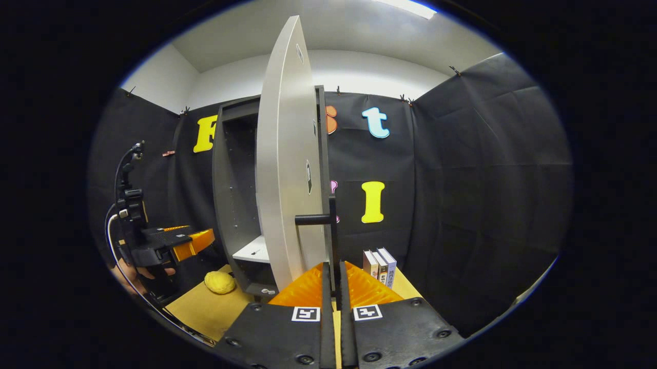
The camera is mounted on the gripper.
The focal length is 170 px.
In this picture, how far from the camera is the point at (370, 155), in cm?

The point at (370, 155) sits about 88.3 centimeters away.

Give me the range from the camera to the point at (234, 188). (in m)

About 0.426 meters.

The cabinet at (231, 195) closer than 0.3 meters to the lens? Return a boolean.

false

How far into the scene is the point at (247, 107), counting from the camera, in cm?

Roughly 36.6 centimeters from the viewpoint.

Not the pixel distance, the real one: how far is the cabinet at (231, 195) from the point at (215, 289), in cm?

Roughly 38.9 centimeters in a straight line.

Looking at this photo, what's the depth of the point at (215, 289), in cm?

Depth: 34.8 centimeters.

